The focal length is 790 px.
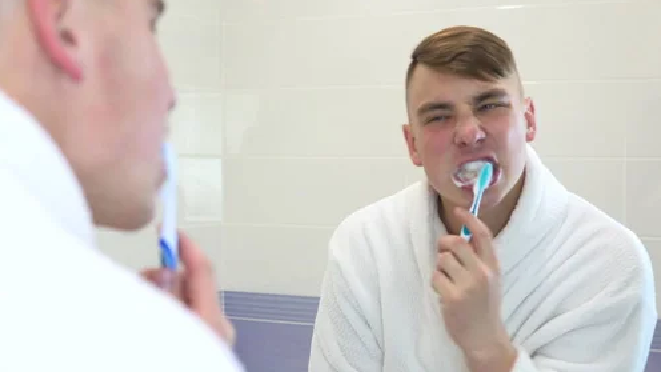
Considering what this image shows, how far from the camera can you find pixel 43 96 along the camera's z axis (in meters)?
0.45

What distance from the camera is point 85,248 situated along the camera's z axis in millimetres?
369

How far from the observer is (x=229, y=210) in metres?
1.08

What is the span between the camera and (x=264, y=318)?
3.39 ft

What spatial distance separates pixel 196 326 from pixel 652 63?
2.24 ft

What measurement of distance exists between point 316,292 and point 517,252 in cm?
26

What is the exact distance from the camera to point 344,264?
1009 mm

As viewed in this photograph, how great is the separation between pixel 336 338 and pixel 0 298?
70 cm

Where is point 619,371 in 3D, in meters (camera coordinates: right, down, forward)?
(0.32, 0.21, 0.88)

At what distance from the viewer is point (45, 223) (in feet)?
1.17

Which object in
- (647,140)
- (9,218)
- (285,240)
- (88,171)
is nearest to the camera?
(9,218)

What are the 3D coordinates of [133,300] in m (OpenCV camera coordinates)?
(-0.09, 0.05, 0.35)

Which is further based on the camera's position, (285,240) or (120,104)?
(285,240)

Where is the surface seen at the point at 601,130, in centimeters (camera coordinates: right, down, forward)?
(31, -6, 90)

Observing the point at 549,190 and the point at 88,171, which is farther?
the point at 549,190

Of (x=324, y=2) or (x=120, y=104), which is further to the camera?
(x=324, y=2)

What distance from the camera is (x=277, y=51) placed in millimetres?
1042

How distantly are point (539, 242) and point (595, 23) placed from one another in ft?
0.86

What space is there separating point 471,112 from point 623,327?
0.30 meters

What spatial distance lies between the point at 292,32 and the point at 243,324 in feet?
1.27

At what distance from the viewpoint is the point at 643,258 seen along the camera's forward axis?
88 centimetres

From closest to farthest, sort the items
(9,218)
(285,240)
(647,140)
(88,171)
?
(9,218), (88,171), (647,140), (285,240)

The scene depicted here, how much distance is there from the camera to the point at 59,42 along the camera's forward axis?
461 mm
